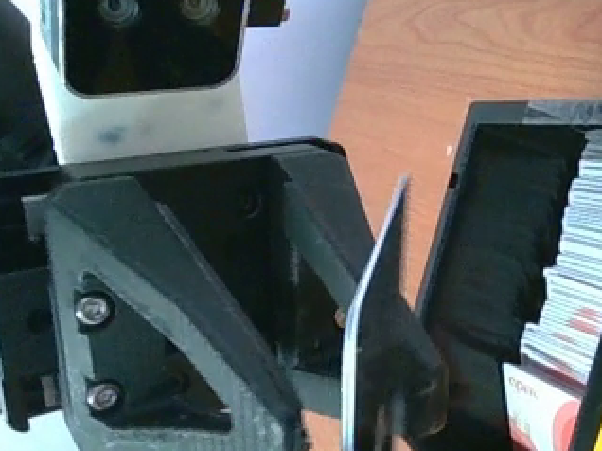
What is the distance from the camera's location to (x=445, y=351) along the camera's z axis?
0.32 m

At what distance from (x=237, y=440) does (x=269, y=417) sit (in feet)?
0.04

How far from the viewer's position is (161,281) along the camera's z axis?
0.14m

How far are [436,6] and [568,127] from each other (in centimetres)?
31.0

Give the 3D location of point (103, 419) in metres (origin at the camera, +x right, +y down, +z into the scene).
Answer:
(-0.044, 0.043, 0.167)

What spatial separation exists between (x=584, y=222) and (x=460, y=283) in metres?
0.06

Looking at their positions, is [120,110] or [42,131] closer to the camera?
[120,110]

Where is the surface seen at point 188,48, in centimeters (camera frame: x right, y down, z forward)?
(-2.6, -4.2, 17.8)

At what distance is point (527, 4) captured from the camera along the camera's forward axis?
0.43m

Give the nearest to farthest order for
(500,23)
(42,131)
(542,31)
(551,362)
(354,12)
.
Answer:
1. (42,131)
2. (551,362)
3. (542,31)
4. (500,23)
5. (354,12)

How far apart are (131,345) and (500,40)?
353mm

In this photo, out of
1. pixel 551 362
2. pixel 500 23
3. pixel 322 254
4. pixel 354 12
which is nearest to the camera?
pixel 322 254

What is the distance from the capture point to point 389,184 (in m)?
0.55

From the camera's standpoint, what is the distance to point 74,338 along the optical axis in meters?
0.17

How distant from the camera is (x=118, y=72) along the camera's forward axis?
17.4 centimetres

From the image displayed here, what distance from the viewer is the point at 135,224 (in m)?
0.15

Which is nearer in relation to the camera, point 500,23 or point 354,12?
point 500,23

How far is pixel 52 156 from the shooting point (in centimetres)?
24.0

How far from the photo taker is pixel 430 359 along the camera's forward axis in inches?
5.20

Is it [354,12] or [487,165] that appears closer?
[487,165]

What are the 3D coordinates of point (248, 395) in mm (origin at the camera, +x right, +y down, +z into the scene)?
(-9, 28, 124)

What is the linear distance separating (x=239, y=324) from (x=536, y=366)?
0.707 ft

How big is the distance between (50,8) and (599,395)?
0.579ft
